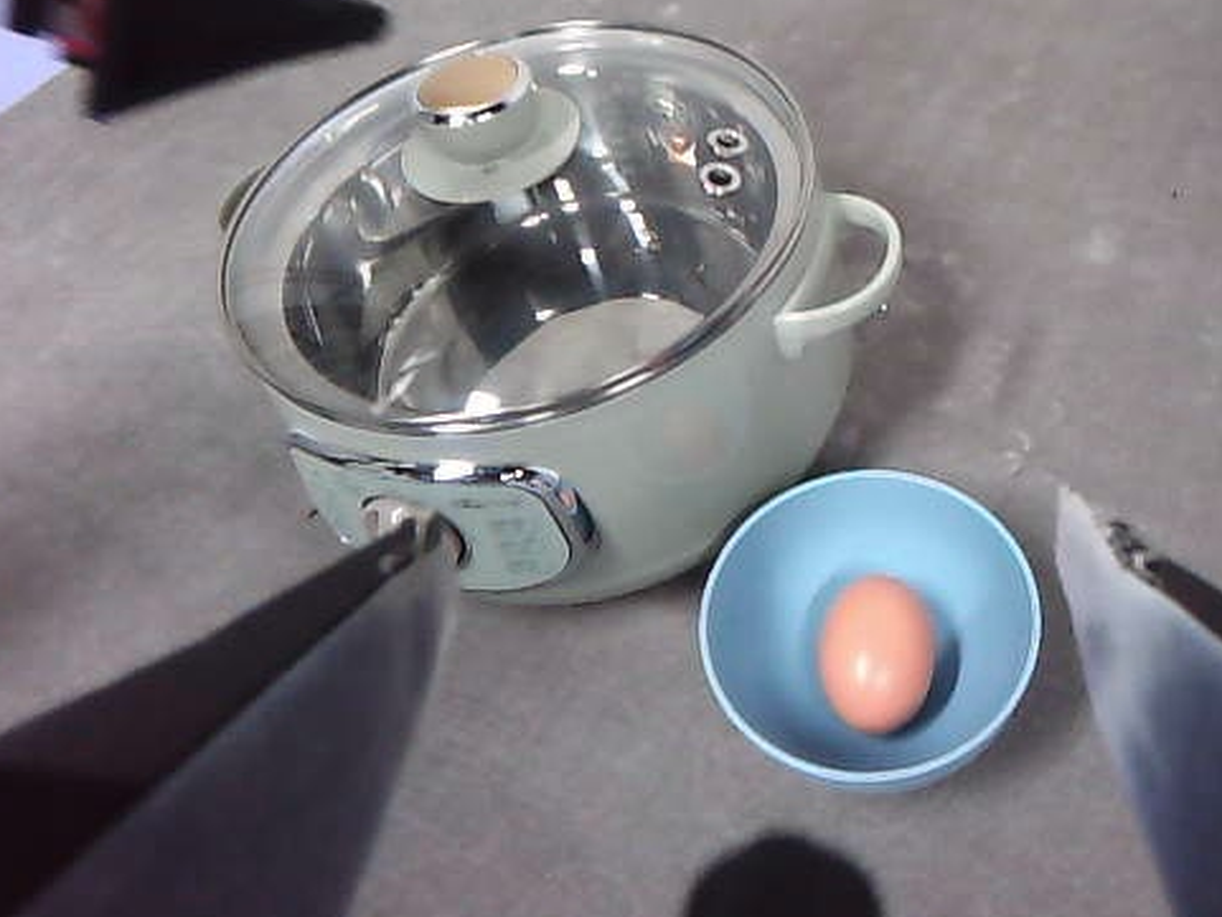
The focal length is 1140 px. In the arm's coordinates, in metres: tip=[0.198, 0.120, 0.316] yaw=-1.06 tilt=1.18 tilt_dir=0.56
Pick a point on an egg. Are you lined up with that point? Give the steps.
Egg: at (877, 641)
Where the gripper would land if it went straight down: below the image
Gap right in the image ≈ 0.014 m
Gap up in the image ≈ 0.139 m
Image right, in the arm's axes = (cos(yaw), sin(yaw)) = (cos(-1.06), sin(-1.06)) = (0.489, -0.872)
Image up, in the arm's axes = (-sin(yaw), cos(yaw)) = (0.872, 0.489)
Move = gap right × image right + gap up × image up = 0.014 × (0.489, -0.872) + 0.139 × (0.872, 0.489) = (0.128, 0.056) m
Goal = tip + move = (0.198, 0.120) + (0.128, 0.056) = (0.326, 0.176) m
Length of the move = √(0.128² + 0.056²) = 0.140 m
Lined up (within 0.02 m)? 0.140 ≥ 0.02, so no
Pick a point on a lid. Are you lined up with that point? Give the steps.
Lid: at (555, 275)
Where the gripper would land if it went straight down: below the image
Gap right in the image ≈ -0.128 m
Gap up in the image ≈ 0.333 m
Image right, in the arm's axes = (cos(yaw), sin(yaw)) = (cos(-1.06), sin(-1.06)) = (0.489, -0.872)
Image up, in the arm's axes = (-sin(yaw), cos(yaw)) = (0.872, 0.489)
Move = gap right × image right + gap up × image up = -0.128 × (0.489, -0.872) + 0.333 × (0.872, 0.489) = (0.228, 0.274) m
Goal = tip + move = (0.198, 0.120) + (0.228, 0.274) = (0.426, 0.394) m
Length of the move = √(0.228² + 0.274²) = 0.356 m
Lined up (within 0.02 m)? 0.356 ≥ 0.02, so no
